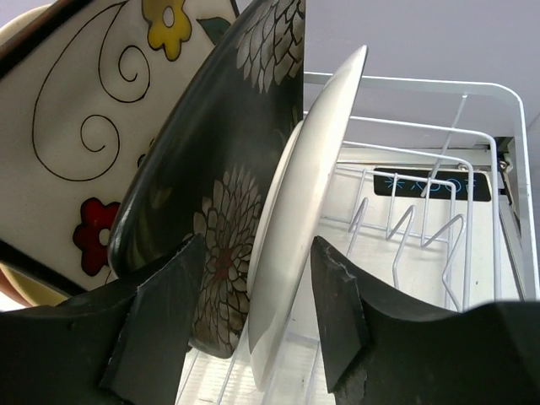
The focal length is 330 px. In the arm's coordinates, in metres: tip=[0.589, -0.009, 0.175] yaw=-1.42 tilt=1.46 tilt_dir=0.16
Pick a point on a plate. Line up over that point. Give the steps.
Plate: pixel (293, 221)
Where the gripper would land: (280, 325)
Error right in the image: about 0.018 m
Error up in the image: about -0.004 m
Image right, in the arm's axes = (cos(yaw), sin(yaw)) = (cos(-1.42), sin(-1.42)) = (0.150, -0.989)
Image up, in the arm's axes = (-sin(yaw), cos(yaw)) = (0.989, 0.150)
Move = error right * image right + error up * image up = 0.018 * (0.150, -0.989) + (-0.004) * (0.989, 0.150) = (-0.001, -0.018) m
Target = tip + move = (0.589, -0.009) + (-0.001, -0.018) = (0.588, -0.027) m
Length of the move = sqrt((-0.001)^2 + (-0.018)^2) = 0.018 m
Lined up already (within 0.02 m)? 0.018 < 0.02, so yes
